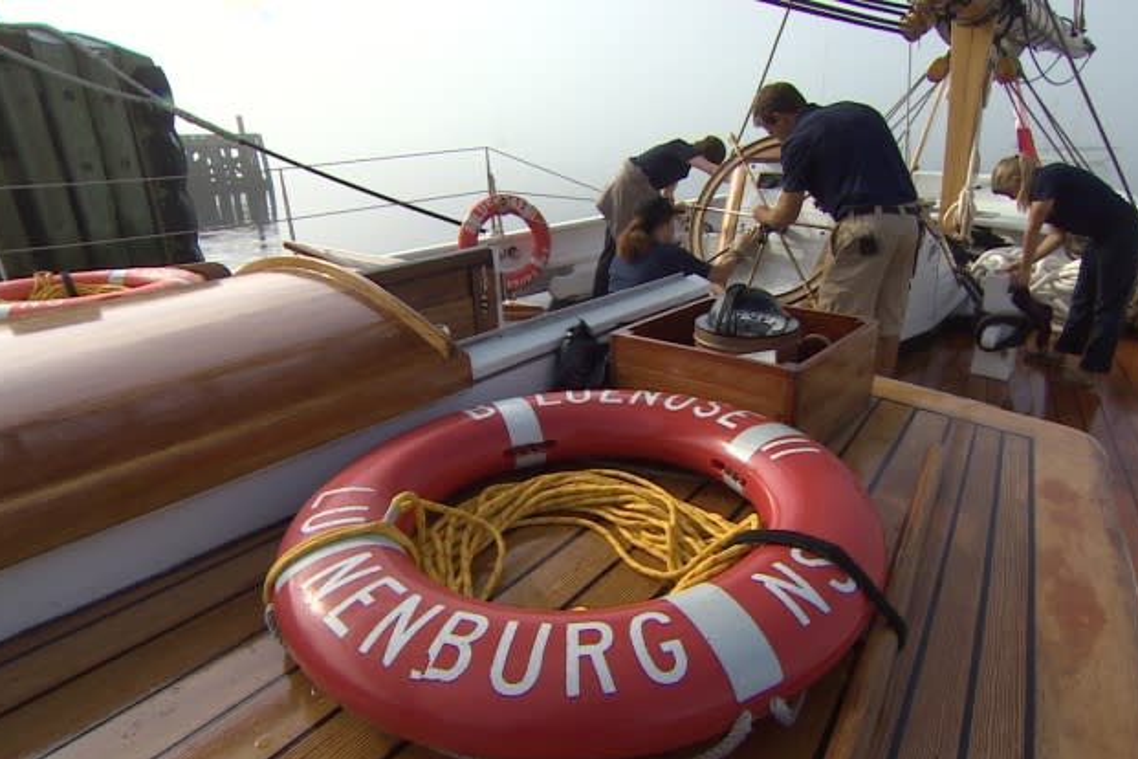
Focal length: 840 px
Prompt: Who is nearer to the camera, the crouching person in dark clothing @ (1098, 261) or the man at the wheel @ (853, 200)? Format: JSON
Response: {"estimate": "man at the wheel"}

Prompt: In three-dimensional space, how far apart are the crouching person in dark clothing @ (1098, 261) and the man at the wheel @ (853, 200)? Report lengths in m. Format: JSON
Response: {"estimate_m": 1.66}

